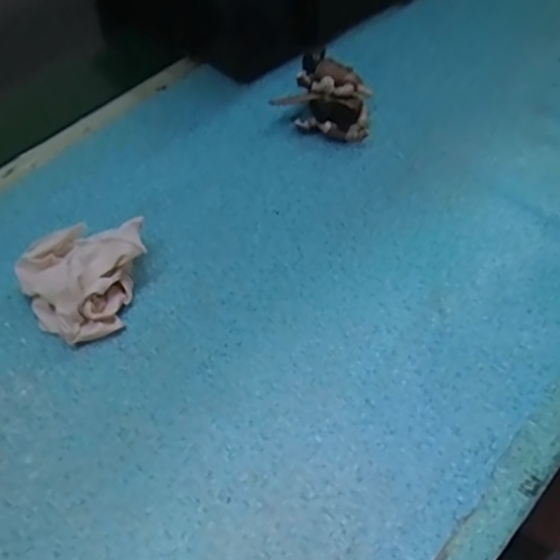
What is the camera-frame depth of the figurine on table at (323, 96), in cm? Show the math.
Opposite edges: (296, 78), (368, 133)
True span parallel to the image plane ≈ 7.5 cm
Span in the image = sqrt((368 - 296)^2 + (133 - 78)^2) = 91 px
Focal length ≈ 580 px
Depth = focal length * true span / span in the image = 580 * 7.5 / 91 = 47.8 cm
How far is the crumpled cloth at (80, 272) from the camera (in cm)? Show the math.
Opposite edges: (17, 278), (133, 279)
True span parallel to the image plane ≈ 7.5 cm
Span in the image = sqrt((133 - 17)^2 + (279 - 278)^2) = 116 px
Depth = focal length * true span / span in the image = 580 * 7.5 / 116 = 37.5 cm
